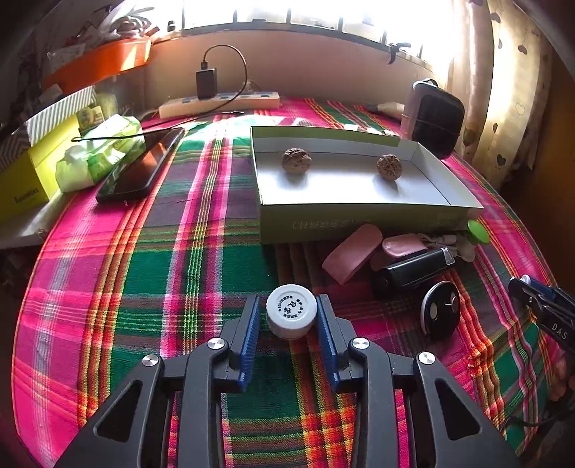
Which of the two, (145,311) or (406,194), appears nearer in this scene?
(145,311)

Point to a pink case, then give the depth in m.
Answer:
(352, 253), 0.133 m

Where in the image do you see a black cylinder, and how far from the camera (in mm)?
[413, 272], 120 mm

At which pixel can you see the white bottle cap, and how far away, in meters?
[291, 314], 0.108 meters

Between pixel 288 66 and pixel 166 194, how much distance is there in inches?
19.78

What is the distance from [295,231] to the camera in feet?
0.490

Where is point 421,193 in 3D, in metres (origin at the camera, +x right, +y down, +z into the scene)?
(0.163, -0.062, 0.229)

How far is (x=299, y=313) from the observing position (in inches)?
4.25

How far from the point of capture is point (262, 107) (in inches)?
14.93

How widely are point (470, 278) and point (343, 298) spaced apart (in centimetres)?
13.7

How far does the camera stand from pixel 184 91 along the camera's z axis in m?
0.440

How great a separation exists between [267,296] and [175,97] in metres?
0.602

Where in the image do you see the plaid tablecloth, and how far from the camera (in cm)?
(144, 274), 13.3 cm

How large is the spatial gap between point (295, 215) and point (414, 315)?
0.349ft

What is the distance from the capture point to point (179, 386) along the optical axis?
0.205ft

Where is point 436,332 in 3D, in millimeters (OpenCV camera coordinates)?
(94, 55, 108)

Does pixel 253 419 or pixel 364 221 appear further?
pixel 364 221

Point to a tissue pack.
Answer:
(97,153)

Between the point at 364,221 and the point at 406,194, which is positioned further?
the point at 406,194

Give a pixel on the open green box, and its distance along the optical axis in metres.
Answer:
(359, 216), 0.149 metres

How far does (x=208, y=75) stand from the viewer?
32.7 centimetres

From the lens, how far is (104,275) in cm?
12.6

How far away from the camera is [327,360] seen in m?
0.079
